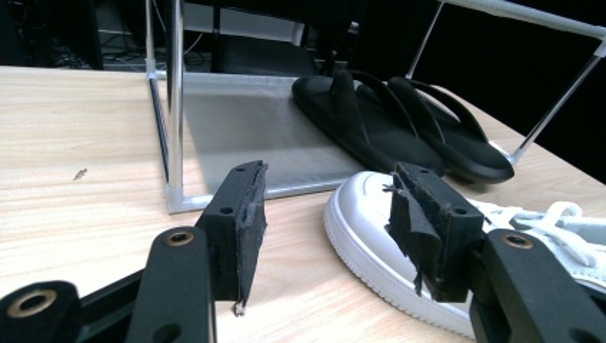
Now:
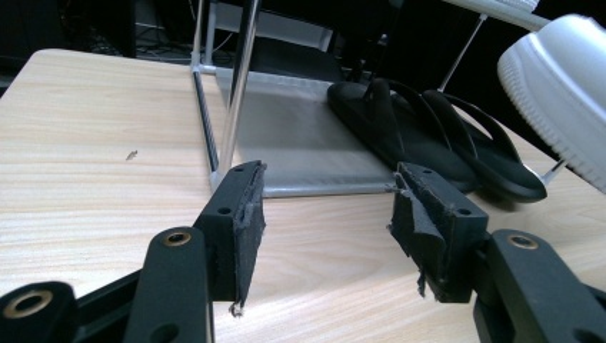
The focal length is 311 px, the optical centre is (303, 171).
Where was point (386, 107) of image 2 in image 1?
[350, 99]
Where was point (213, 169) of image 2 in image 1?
[168, 181]
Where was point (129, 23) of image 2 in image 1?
[91, 31]
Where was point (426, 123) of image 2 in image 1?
[392, 112]
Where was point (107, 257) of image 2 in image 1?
hidden
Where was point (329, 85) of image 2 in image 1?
[294, 80]
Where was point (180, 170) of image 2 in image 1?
[134, 185]
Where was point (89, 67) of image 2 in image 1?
[33, 83]
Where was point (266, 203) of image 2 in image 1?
hidden
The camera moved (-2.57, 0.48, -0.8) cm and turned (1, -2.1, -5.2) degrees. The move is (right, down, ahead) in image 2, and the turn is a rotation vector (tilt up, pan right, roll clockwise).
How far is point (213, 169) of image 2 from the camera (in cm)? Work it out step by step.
Match in image 1: (168, 181)
Lens distortion: small
Corrected for the turn = (168, 181) rotated by (-1, 2.1, 5.2) degrees = (181, 175)
Disparity in x = 181 - 213 = -32 px
Pixels from centre = 181 - 303 = -122 px
Depth = (focal length * move right - pixels from centre * move ahead) / disparity = (311 * (-2.57) - (-122) * (-0.8)) / (-32) = (-799.27 - 97.6) / (-32) = -896.87 / (-32) = 28.0 cm
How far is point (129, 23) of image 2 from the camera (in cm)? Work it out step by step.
Match in image 1: (91, 31)
Lens distortion: small
Corrected for the turn = (91, 31) rotated by (-1, 2.1, 5.2) degrees = (122, 23)
Disparity in x = 122 - 129 = -7 px, too small to triangulate
Depth: about 137.2 cm
